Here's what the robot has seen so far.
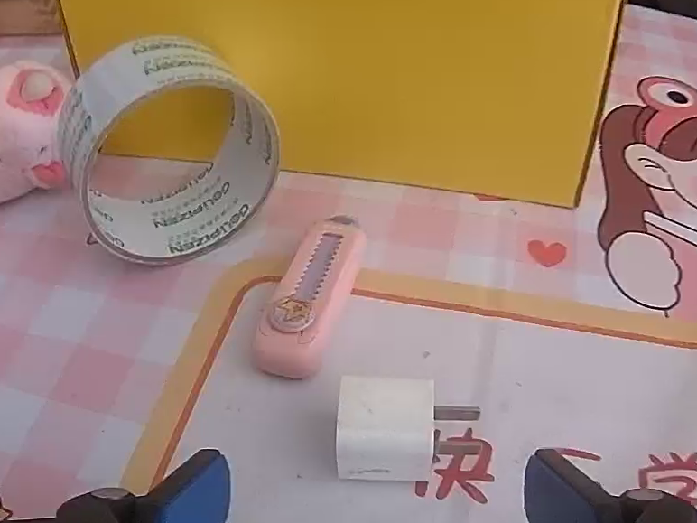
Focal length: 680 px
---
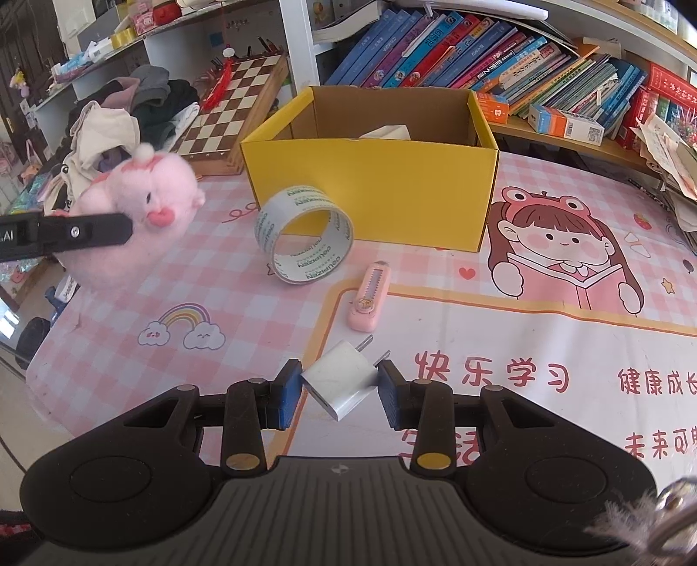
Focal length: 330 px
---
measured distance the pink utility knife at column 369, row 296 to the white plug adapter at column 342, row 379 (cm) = 16
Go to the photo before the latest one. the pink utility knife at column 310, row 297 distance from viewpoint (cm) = 24
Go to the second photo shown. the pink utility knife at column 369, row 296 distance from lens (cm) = 28
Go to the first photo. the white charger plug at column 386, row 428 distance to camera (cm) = 19
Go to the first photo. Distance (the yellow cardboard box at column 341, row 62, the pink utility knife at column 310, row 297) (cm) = 10
